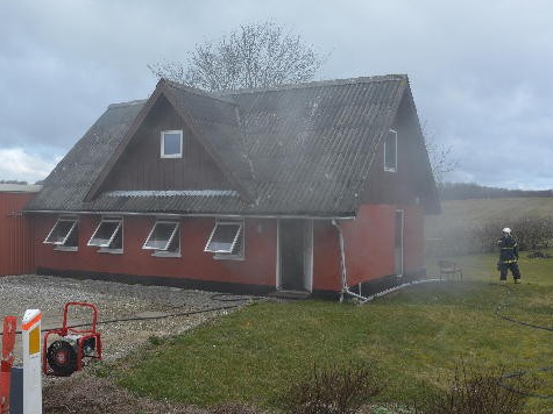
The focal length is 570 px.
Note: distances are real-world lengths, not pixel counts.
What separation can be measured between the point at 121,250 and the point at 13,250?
5.09 m

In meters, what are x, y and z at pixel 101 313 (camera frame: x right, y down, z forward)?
(-4.30, 2.62, 14.03)

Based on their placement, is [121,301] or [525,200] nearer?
[121,301]

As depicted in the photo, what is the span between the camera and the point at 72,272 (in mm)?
20787

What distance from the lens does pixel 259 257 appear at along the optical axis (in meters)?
16.8

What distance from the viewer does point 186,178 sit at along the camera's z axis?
18326 mm

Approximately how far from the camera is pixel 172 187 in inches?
731

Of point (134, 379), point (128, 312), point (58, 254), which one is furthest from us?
point (58, 254)

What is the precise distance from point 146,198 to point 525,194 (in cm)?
5068

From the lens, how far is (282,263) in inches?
665

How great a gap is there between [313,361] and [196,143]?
33.0 ft

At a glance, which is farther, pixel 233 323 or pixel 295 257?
pixel 295 257

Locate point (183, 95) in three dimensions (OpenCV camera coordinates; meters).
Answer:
(-3.02, -3.61, 18.36)

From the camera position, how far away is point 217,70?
39.2 m

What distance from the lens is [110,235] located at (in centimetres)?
1980

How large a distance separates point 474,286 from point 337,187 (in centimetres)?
650

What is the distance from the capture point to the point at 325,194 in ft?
51.6

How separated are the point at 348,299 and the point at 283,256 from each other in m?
2.32

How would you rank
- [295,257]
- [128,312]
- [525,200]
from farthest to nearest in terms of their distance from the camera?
[525,200] > [295,257] > [128,312]

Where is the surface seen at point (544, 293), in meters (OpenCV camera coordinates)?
(8.08, 2.61, 17.63)

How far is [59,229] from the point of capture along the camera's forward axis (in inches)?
844

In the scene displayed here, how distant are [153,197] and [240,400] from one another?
38.7 feet

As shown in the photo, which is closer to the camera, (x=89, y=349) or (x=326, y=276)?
(x=89, y=349)
